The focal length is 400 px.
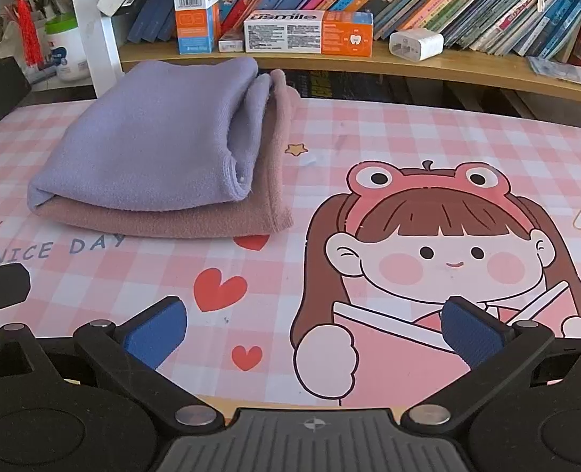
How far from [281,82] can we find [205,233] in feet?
0.56

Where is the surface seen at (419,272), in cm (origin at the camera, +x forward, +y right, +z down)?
(24.7, 8.3, 2.4)

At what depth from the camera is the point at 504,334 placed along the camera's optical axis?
87mm

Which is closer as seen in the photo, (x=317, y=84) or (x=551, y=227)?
(x=551, y=227)

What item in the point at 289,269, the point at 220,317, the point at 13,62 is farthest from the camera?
the point at 13,62

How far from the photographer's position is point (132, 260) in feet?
0.87

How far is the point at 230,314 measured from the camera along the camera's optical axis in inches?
9.14

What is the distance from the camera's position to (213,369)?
8.12 inches

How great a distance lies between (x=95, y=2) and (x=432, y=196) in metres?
0.42

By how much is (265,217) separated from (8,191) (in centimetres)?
28.8

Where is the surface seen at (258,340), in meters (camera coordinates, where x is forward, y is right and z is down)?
(0.219, -0.018, 0.059)

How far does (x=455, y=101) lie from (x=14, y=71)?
2.316 ft

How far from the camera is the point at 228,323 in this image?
0.747ft

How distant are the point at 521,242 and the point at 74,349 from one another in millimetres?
283

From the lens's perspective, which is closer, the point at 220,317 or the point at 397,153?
the point at 220,317

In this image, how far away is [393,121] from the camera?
14.94 inches

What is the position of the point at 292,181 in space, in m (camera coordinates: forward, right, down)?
(0.318, 0.002, -0.044)

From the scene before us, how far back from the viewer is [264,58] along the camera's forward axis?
1.368ft

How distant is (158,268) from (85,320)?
0.203 feet

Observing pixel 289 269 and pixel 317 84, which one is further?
pixel 317 84

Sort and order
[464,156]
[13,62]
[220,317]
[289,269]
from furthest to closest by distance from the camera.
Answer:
1. [13,62]
2. [464,156]
3. [289,269]
4. [220,317]

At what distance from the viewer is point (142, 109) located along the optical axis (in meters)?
0.32

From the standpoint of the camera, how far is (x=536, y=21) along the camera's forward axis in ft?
1.24
